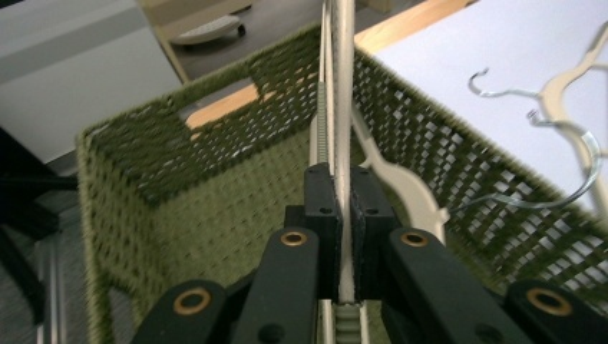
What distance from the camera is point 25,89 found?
3.496ft

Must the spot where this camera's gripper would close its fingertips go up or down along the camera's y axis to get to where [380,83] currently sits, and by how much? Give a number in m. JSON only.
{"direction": "up", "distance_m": 0.083}

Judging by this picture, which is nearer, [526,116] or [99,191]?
[99,191]

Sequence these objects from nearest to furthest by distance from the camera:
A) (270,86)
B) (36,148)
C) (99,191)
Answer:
(99,191) → (270,86) → (36,148)

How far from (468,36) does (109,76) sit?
124.7 centimetres

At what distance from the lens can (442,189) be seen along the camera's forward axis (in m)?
0.262

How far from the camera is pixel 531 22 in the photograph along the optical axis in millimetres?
456

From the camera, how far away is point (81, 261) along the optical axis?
1074 millimetres

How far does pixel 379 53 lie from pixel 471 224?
12.29 inches

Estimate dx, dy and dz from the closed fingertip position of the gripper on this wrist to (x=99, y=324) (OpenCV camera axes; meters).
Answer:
(-0.120, 0.076, 0.053)

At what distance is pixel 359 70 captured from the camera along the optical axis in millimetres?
293

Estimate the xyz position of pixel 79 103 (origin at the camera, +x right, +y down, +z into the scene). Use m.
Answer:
(-0.859, -0.259, 1.185)

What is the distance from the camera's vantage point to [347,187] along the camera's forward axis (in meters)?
0.090

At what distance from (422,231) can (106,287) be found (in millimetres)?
198

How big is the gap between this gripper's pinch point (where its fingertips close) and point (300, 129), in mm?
285

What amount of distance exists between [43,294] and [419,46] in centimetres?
127.2

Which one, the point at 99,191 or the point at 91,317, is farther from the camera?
the point at 99,191

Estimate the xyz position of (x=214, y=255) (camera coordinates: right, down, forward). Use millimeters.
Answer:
(-88, 84, 308)

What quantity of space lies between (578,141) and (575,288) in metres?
0.200

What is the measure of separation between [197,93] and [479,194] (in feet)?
0.853

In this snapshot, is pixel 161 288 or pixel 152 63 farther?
pixel 152 63

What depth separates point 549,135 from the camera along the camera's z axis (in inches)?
12.93

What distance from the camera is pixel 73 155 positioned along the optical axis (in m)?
1.282

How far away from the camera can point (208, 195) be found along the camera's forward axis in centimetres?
35.3

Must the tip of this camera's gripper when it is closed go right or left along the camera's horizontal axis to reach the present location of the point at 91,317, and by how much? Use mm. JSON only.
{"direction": "left", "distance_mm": 126}

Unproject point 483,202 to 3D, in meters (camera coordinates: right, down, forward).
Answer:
(0.131, 0.023, 0.223)

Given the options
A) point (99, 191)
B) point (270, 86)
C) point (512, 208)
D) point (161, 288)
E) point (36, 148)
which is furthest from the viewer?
point (36, 148)
